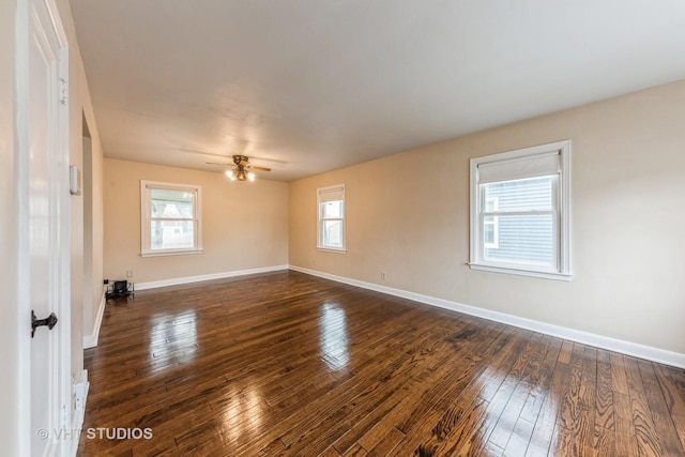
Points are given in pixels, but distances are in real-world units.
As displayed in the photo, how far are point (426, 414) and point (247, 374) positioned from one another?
57.1 inches

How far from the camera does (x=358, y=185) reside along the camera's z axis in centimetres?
529

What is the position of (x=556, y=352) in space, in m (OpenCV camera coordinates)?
(2.15, 1.25, 2.63)

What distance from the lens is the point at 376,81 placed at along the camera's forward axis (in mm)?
2324

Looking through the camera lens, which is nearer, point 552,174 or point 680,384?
point 680,384

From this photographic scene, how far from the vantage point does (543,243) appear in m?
3.12

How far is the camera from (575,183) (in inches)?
112

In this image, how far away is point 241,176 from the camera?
4391 mm

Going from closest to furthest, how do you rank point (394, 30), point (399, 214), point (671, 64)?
point (394, 30) < point (671, 64) < point (399, 214)

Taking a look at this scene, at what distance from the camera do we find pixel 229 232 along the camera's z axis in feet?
20.3

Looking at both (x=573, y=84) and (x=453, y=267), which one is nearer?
(x=573, y=84)

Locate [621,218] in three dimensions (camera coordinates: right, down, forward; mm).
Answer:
(2772, -96, 2604)

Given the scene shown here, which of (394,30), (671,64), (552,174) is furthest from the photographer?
(552,174)

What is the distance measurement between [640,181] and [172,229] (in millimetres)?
7019

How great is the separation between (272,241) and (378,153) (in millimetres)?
3809

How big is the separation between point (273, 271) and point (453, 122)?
212 inches

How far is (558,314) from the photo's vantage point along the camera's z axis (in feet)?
9.76

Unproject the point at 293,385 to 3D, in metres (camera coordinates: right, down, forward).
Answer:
(-0.39, 1.25, 2.07)

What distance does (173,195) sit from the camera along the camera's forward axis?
5.41m

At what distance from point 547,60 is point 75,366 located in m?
3.94

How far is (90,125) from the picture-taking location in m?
2.60

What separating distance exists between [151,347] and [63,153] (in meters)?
2.16

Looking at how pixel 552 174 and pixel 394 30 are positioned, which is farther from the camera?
pixel 552 174
